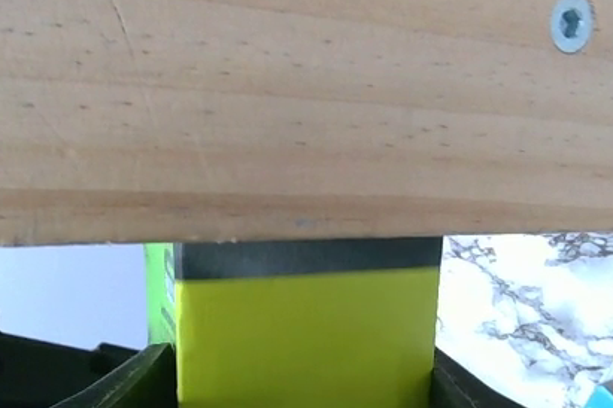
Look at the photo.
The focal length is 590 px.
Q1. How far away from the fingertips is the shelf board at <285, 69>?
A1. 8.3cm

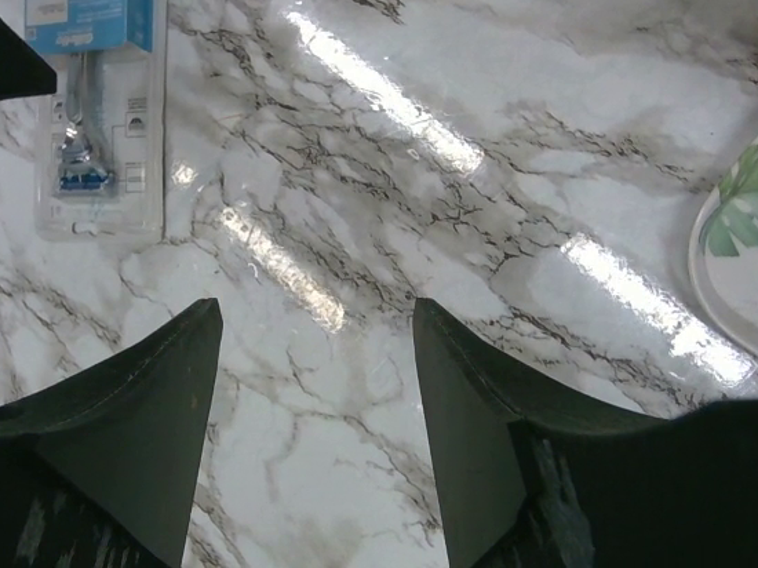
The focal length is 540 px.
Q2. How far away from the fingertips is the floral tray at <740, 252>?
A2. 20.7cm

